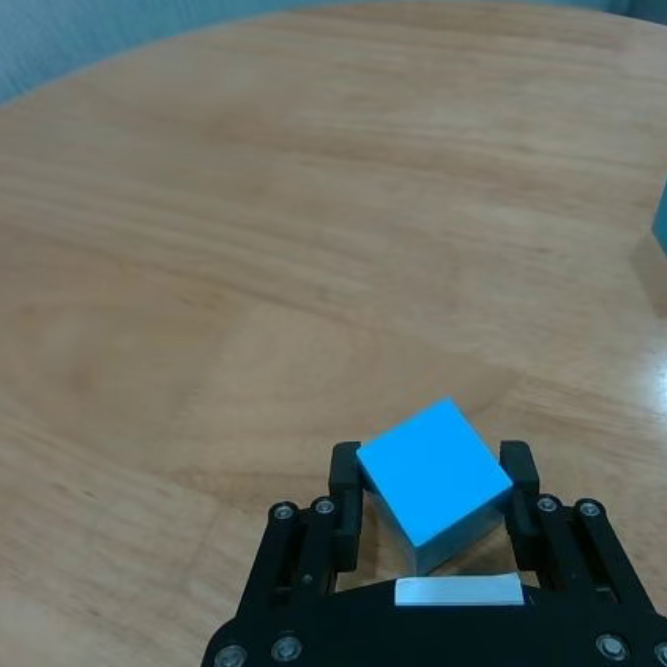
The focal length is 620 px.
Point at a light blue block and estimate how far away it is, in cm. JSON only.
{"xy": [432, 483], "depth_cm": 15.7}
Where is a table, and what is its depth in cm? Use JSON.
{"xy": [213, 259], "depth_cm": 26.2}
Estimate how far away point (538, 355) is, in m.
0.218
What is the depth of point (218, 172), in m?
0.294
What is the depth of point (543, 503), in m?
0.149
